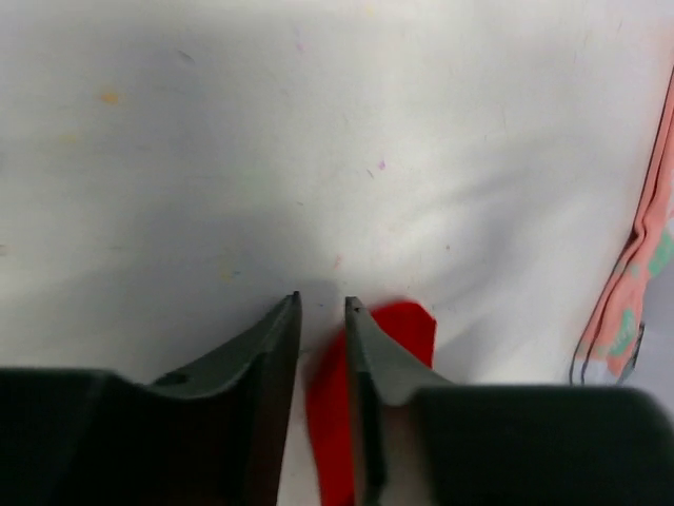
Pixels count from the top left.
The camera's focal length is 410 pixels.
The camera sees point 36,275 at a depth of 9.9 cm.
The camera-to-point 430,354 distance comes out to 21.8 cm.
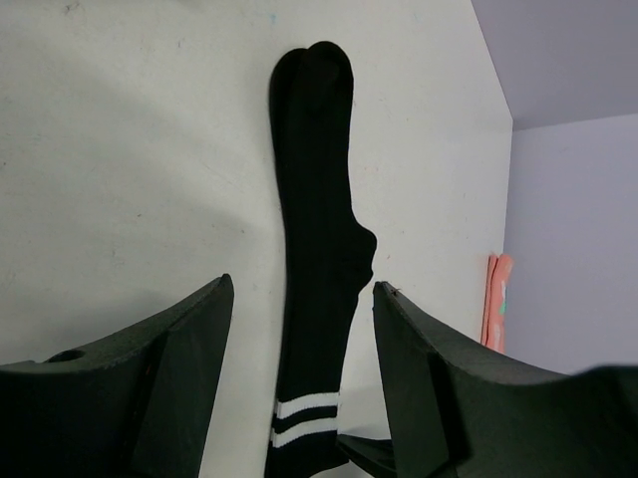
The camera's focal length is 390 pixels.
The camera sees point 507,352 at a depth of 77.5 cm.
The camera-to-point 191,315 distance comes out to 10.3 cm.
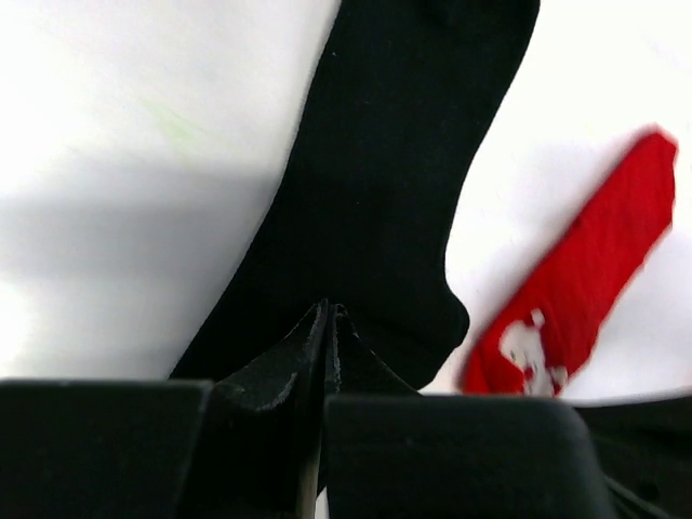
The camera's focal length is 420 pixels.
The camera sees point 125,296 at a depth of 11.7 cm.
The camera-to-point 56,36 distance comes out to 10.1 cm.
